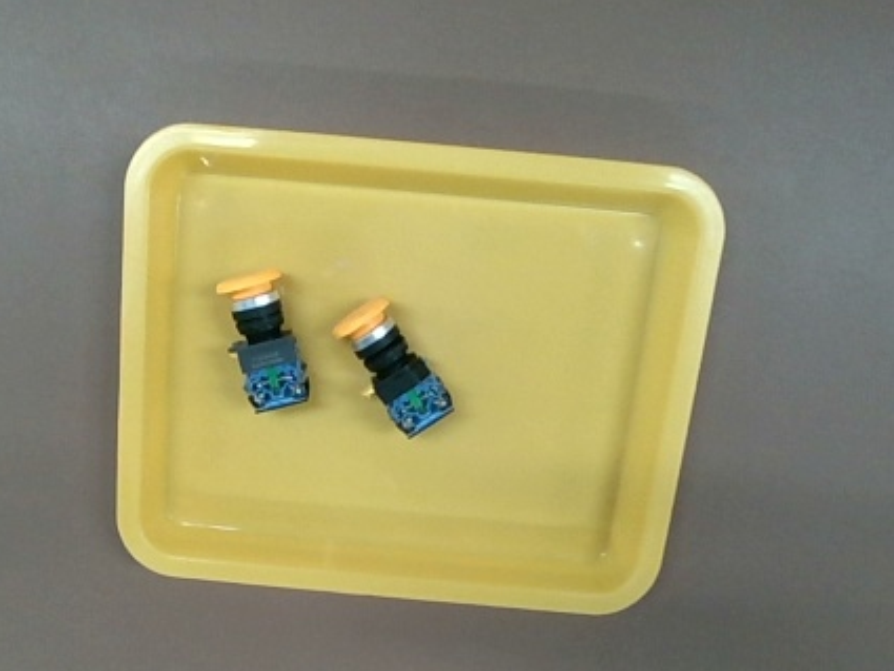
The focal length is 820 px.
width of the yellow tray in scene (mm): 330
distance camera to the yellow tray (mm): 479
